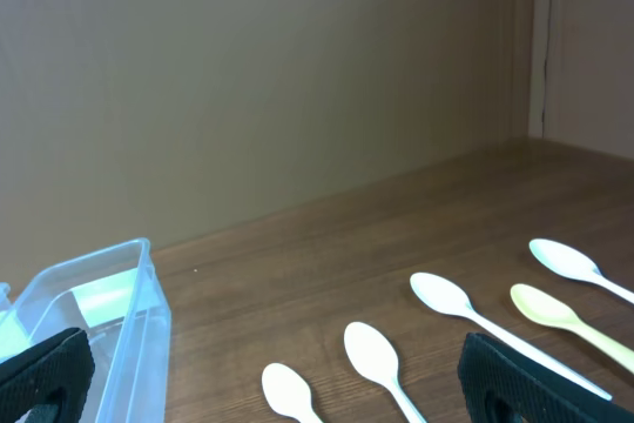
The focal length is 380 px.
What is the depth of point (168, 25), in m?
0.514
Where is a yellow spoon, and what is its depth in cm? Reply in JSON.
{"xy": [540, 307], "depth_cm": 31.5}
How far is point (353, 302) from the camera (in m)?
0.395
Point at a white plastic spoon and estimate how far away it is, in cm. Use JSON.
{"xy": [284, 385], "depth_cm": 31.2}
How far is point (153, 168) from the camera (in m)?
0.584
